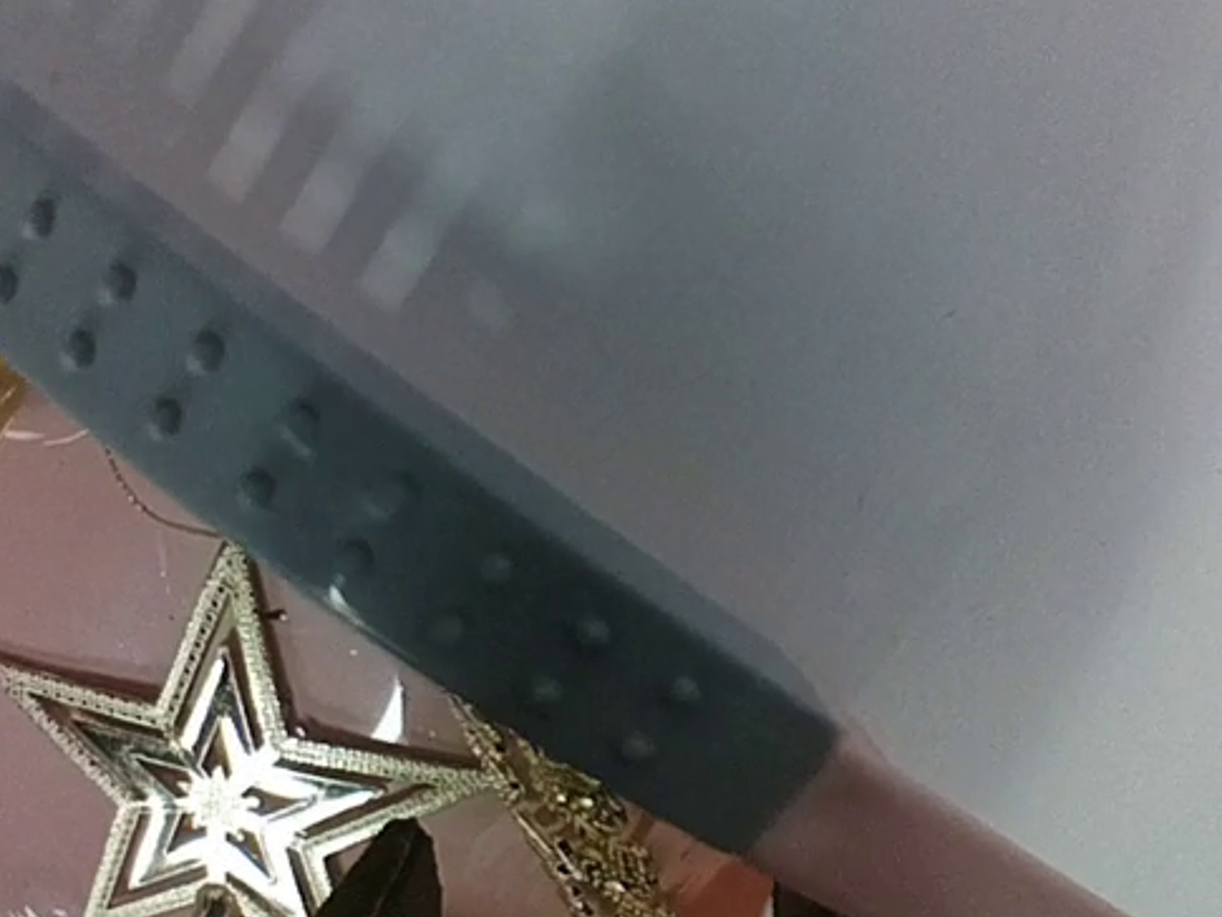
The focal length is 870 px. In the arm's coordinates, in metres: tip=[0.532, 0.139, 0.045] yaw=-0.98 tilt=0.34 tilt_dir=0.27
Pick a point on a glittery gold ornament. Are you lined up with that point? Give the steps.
Glittery gold ornament: at (605, 872)
Where the gripper would land: (577, 707)
Offset right in the image ≈ 0.003 m
Offset up in the image ≈ -0.027 m
Image right, in the arm's axes = (cos(yaw), sin(yaw)) = (cos(-0.98), sin(-0.98)) = (0.557, -0.830)
Image up, in the arm's axes = (-sin(yaw), cos(yaw)) = (0.830, 0.557)
Move = offset right × image right + offset up × image up = 0.003 × (0.557, -0.830) + (-0.027) × (0.830, 0.557) = (-0.021, -0.018) m
New position = tip + move = (0.532, 0.139) + (-0.021, -0.018) = (0.511, 0.121) m
Distance to move = √((-0.021)² + (-0.018)²) = 0.028 m
Lined up (within 0.02 m)? 0.028 ≥ 0.02, so no
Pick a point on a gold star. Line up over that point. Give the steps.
Gold star: at (212, 784)
Where the gripper would land: (577, 707)
Offset right in the image ≈ -0.063 m
Offset up in the image ≈ -0.013 m
Image right, in the arm's axes = (cos(yaw), sin(yaw)) = (cos(-0.98), sin(-0.98)) = (0.557, -0.830)
Image up, in the arm's axes = (-sin(yaw), cos(yaw)) = (0.830, 0.557)
Move = offset right × image right + offset up × image up = -0.063 × (0.557, -0.830) + (-0.013) × (0.830, 0.557) = (-0.046, 0.045) m
New position = tip + move = (0.532, 0.139) + (-0.046, 0.045) = (0.486, 0.184) m
Distance to move = √((-0.046)² + 0.045²) = 0.064 m
Lined up before the move (within 0.02 m)? 0.064 ≥ 0.02, so no
